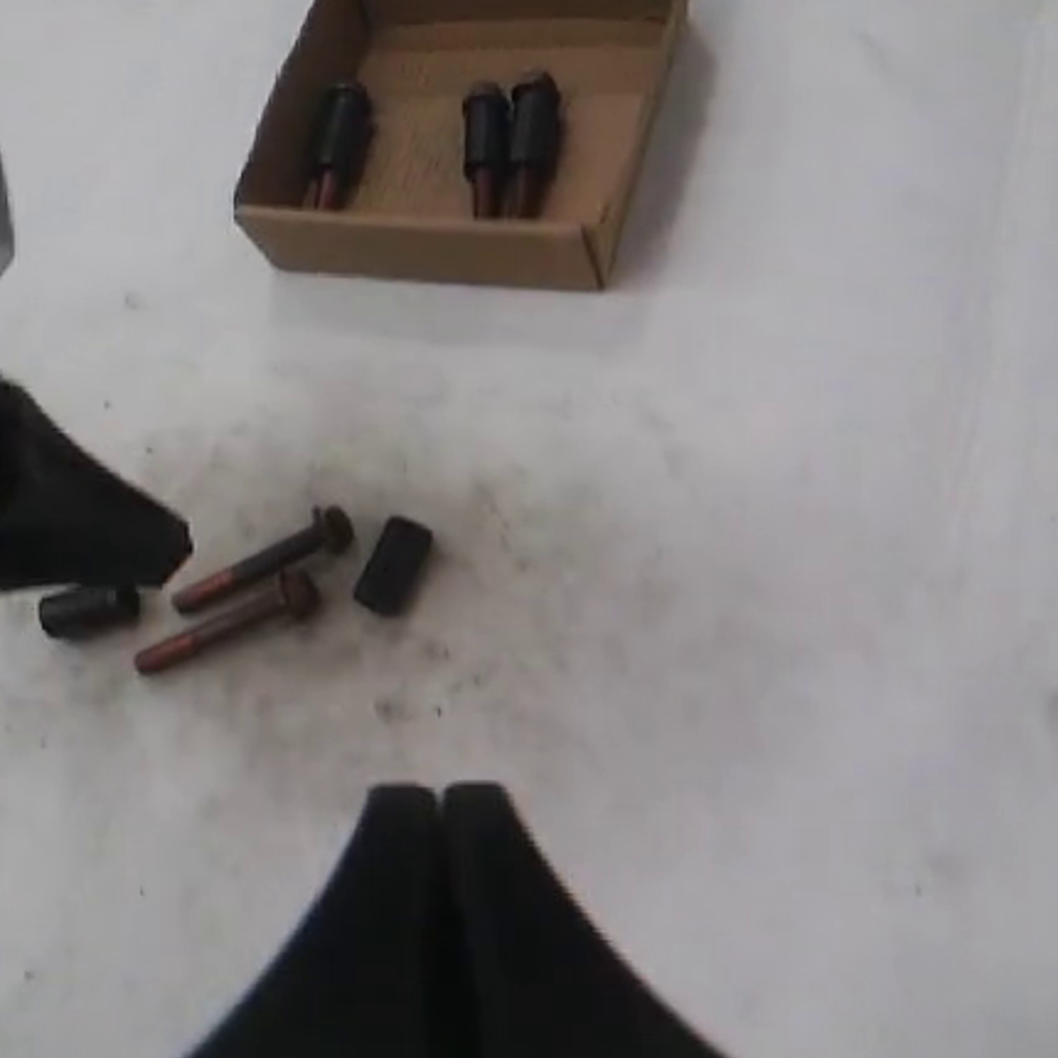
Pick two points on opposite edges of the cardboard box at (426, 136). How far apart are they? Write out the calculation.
Real size ≈ 16.7 cm
Opposite edges: (257, 128), (645, 147)
Apparent size = √((645 − 257)² + (147 − 128)²) = 388 px
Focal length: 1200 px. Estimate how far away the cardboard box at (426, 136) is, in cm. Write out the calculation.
Distance = focal length × real size / apparent size = 1200 × 16.7 / 388 = 51.6 cm
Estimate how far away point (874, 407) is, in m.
0.42
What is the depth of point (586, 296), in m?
0.48
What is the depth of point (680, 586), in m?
0.41
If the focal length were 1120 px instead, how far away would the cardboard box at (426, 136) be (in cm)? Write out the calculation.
Distance = focal length × real size / apparent size = 1120 × 16.7 / 388 = 48.2 cm
